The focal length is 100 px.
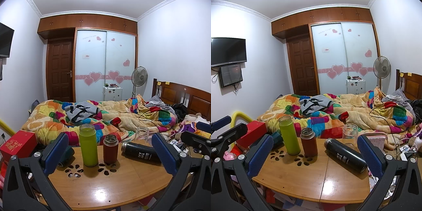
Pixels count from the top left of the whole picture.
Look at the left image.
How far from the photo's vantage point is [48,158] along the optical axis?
66 mm

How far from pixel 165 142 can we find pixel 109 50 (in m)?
2.42

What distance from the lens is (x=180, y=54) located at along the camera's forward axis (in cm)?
102.0

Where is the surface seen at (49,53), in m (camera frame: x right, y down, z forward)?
(-1.640, -1.494, 2.282)

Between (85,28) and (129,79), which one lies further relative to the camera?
(129,79)

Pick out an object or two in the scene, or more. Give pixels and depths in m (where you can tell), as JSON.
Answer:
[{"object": "black flask", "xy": [140, 154], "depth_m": 0.377}, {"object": "green flask", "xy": [88, 145], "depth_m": 0.326}, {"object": "clear glass jar", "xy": [141, 134]}, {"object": "round wooden table", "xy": [110, 186], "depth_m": 0.265}, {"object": "dark red flask", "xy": [110, 148], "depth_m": 0.349}, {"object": "colourful quilt", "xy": [110, 116], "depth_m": 0.951}]

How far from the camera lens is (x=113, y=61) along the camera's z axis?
87.08 inches

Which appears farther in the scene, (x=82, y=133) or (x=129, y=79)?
(x=129, y=79)

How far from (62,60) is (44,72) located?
2.135 feet

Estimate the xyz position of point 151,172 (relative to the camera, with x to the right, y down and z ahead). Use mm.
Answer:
(185, 275, 310)

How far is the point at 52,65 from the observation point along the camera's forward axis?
2.41 metres

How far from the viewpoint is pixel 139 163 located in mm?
370

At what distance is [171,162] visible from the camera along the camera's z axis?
0.06 meters

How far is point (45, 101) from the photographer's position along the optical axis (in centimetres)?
108.2

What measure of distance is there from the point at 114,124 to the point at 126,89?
1.78 metres

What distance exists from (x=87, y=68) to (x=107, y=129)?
1.81 meters

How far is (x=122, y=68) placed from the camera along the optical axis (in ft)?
7.55

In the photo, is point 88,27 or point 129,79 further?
point 129,79
